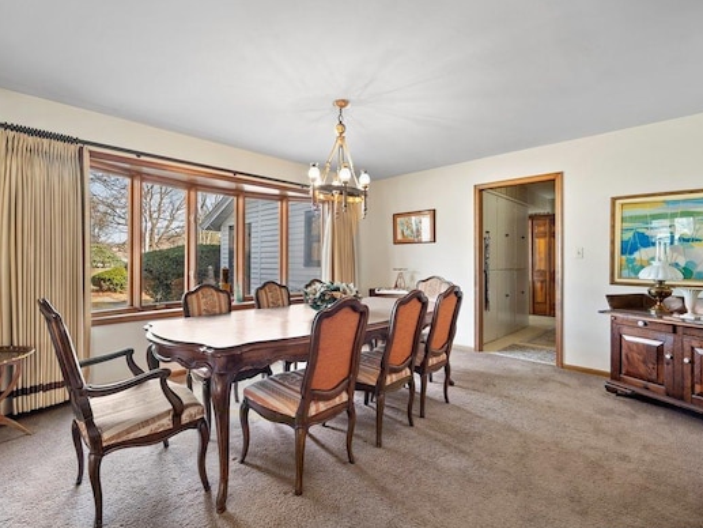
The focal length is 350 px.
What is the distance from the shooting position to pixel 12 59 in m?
2.13

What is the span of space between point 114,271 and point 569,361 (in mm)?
5011

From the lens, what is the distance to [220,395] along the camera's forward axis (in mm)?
1709

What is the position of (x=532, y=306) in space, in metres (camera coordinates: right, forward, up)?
(3.79, 7.80, -0.91)

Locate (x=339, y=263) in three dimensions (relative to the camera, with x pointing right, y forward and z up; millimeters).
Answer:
(-208, 5273, 13)

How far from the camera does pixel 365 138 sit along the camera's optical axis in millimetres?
3848

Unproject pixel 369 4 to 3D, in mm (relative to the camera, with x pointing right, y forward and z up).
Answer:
(82, 1817, 1337)

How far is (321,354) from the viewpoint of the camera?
1.85 metres

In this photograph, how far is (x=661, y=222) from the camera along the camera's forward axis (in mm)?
3641

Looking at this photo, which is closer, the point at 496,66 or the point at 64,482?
the point at 64,482

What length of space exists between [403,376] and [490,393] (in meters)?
1.23

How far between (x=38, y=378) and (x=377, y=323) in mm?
2709

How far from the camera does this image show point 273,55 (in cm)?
223

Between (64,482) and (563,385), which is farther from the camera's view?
(563,385)

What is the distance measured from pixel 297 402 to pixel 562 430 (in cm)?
202

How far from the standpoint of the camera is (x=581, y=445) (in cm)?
248

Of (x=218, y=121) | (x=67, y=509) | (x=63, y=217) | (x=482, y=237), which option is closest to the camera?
(x=67, y=509)

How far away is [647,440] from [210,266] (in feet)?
13.9

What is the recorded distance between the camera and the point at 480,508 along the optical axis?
182cm

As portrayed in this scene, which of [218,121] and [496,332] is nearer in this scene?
[218,121]

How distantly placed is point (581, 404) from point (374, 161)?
3470 millimetres

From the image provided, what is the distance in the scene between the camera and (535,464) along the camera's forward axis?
7.32 ft

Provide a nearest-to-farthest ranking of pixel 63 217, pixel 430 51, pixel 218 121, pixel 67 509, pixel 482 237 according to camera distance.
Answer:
pixel 67 509
pixel 430 51
pixel 63 217
pixel 218 121
pixel 482 237
